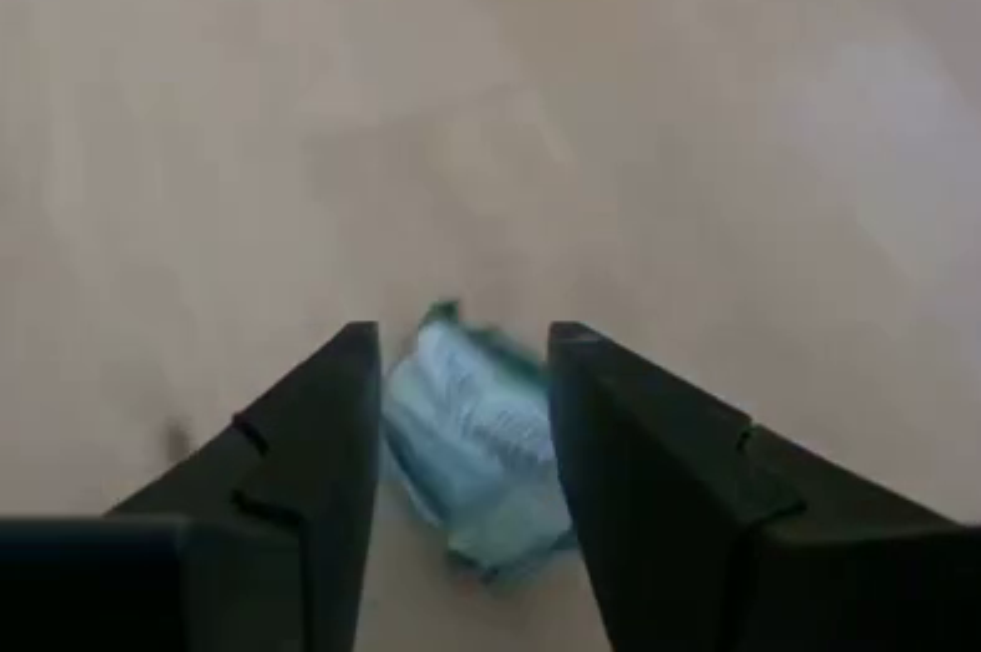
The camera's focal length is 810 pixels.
Which direction along the image's vertical axis must the gripper shift to point at the packet at (x=469, y=436)?
[1] up
[2] down
Answer: [2]
